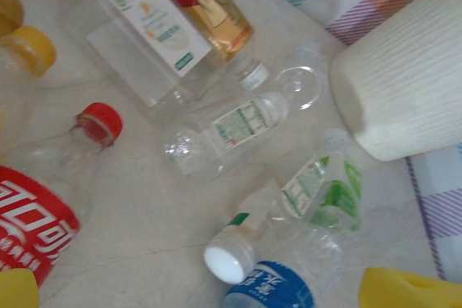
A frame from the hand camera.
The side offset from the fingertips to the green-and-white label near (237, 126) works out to 3.6 cm right.
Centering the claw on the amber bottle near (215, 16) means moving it 2.0 cm right and 6.4 cm up.
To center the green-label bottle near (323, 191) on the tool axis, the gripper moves 12.9 cm right and 9.5 cm down.
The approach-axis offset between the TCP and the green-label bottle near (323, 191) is 21.2 cm.
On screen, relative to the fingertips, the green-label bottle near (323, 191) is higher.
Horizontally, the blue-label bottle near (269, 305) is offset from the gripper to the right.
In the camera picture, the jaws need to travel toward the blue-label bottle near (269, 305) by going down.
